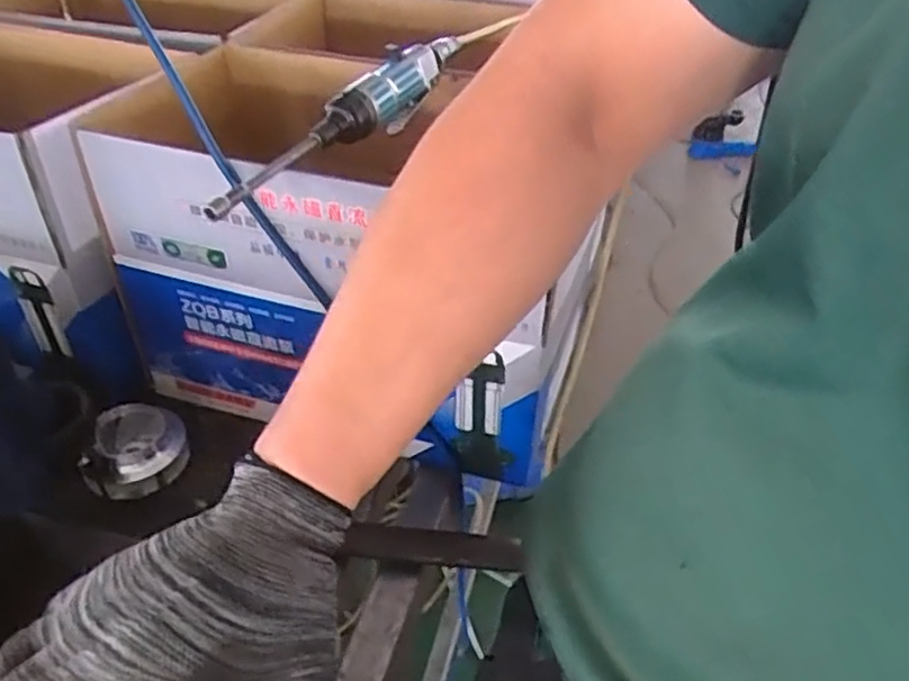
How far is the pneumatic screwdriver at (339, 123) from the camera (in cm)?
62.1
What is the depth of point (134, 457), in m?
0.669
